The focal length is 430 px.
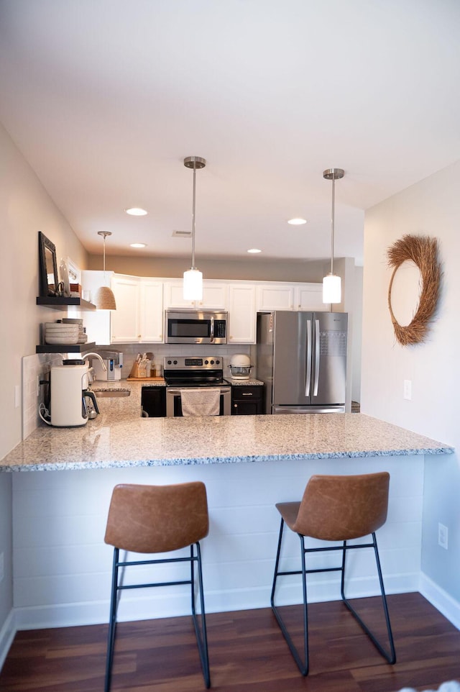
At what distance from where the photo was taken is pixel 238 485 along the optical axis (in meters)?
2.26

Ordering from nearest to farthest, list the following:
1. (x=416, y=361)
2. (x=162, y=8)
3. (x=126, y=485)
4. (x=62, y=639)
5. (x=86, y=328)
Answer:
(x=162, y=8) < (x=126, y=485) < (x=62, y=639) < (x=416, y=361) < (x=86, y=328)

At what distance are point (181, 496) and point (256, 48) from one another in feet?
5.25

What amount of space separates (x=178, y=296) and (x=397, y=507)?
327 centimetres

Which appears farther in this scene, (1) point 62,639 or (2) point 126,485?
(1) point 62,639

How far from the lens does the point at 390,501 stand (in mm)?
2434

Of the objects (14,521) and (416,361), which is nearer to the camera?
(14,521)

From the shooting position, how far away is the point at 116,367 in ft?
15.9

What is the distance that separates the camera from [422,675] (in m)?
1.84

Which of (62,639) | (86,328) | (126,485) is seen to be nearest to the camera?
(126,485)

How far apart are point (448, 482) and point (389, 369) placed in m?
0.75

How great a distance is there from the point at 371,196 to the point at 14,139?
203cm

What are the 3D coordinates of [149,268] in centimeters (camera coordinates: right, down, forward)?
(-96, -92, 512)

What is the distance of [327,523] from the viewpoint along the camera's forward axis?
6.10 ft

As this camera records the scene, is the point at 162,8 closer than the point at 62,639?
Yes

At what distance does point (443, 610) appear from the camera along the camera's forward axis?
2262 mm

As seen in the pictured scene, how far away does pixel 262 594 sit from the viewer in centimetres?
230

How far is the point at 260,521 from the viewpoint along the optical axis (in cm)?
229

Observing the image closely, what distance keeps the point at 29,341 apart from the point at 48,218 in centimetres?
92

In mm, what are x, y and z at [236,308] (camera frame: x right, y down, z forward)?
(80, -431, 5035)

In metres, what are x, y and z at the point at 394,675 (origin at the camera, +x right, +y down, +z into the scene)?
(0.70, 1.40, 1.83)

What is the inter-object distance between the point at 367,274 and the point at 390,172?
31.1 inches

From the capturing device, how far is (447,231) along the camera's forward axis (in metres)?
2.23
